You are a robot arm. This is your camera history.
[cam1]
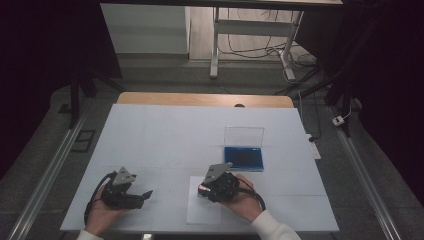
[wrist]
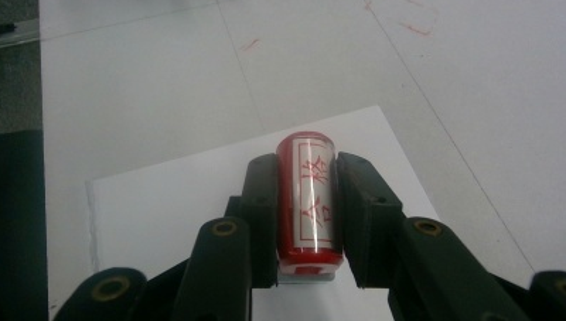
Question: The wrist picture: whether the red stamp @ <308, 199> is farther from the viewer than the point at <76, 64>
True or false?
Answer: false

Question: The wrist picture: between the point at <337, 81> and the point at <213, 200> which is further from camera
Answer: the point at <337, 81>

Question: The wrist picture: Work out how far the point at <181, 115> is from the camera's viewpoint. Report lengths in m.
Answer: 0.162 metres

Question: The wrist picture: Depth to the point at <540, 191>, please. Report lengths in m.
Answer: 0.152 metres

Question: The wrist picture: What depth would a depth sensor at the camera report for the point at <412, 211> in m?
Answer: 0.144 metres

